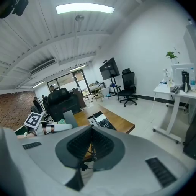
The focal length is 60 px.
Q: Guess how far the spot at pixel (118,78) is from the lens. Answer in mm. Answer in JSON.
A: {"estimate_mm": 2369}
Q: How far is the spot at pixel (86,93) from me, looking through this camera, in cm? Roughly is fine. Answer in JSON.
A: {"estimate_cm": 451}
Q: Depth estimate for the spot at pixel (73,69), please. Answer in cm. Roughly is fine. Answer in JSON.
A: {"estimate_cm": 327}
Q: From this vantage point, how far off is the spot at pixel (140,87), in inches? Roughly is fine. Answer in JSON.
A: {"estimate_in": 66}
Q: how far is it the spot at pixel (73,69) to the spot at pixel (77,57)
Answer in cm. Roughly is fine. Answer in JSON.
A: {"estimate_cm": 81}
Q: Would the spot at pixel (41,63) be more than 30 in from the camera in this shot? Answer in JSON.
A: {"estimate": true}
